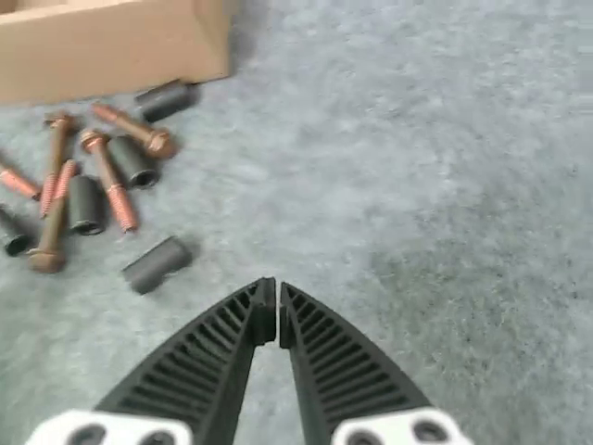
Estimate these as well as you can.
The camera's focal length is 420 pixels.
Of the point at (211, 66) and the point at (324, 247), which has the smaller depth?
the point at (324, 247)
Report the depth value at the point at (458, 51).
0.270 metres
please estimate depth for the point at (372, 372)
0.092 metres
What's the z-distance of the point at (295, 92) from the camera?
0.275 metres
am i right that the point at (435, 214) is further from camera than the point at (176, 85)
no
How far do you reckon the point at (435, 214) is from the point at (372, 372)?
0.154 metres
